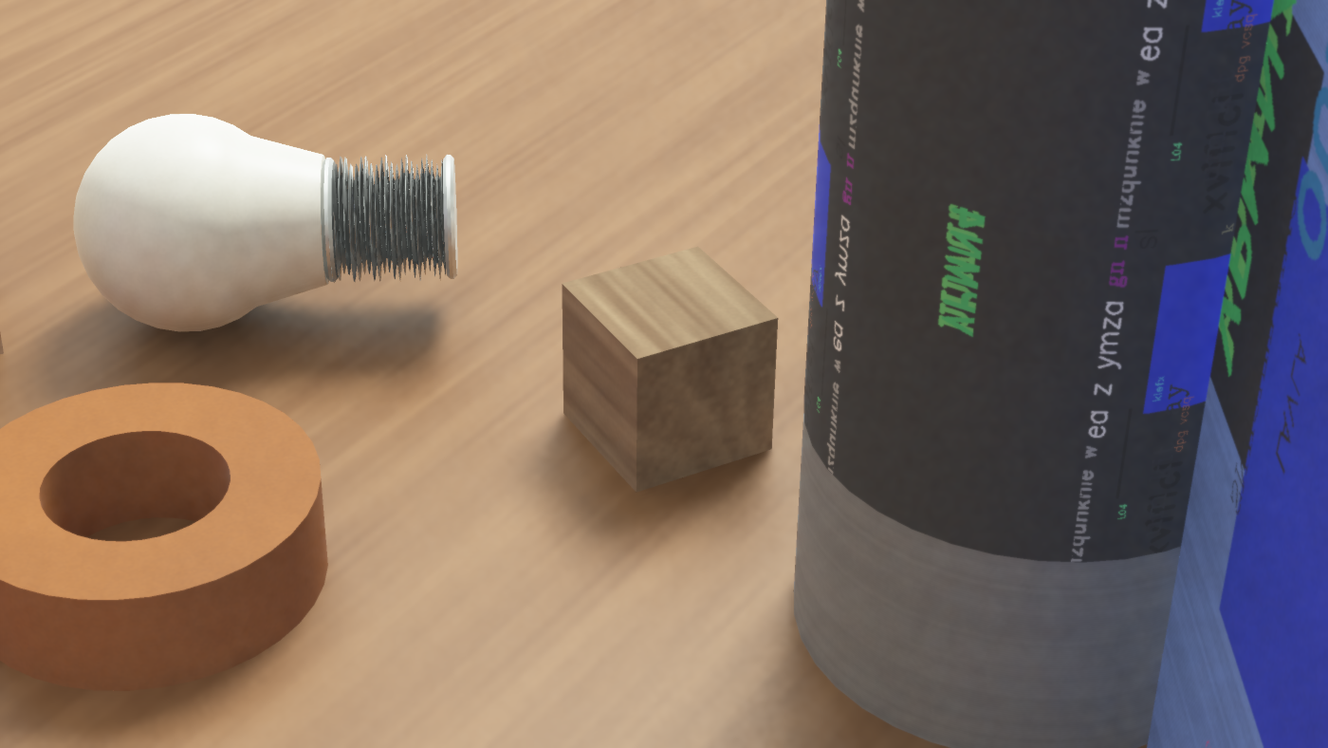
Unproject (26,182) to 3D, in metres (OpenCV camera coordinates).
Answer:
(-0.143, -0.043, 0.526)

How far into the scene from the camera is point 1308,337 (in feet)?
0.91

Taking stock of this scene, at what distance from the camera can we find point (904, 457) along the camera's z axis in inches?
13.83

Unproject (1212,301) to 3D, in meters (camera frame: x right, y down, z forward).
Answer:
(0.077, -0.010, 0.329)

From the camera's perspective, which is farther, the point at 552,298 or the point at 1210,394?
the point at 552,298

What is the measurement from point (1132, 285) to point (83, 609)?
0.567 ft

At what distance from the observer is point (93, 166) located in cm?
45.8

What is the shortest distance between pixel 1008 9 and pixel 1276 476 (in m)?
0.07

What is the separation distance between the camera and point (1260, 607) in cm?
29.6

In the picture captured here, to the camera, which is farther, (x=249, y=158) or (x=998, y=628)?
(x=249, y=158)

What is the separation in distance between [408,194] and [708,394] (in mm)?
79

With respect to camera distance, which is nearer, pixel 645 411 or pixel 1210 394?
pixel 1210 394

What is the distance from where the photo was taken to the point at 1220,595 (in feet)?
1.04

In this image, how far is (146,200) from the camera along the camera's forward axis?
0.45 m

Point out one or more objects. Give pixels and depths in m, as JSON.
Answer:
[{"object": "bulb", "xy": [246, 221], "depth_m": 0.452}]

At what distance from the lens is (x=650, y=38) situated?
59.4 cm

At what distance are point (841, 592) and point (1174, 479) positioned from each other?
0.194 feet

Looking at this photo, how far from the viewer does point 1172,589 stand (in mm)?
359
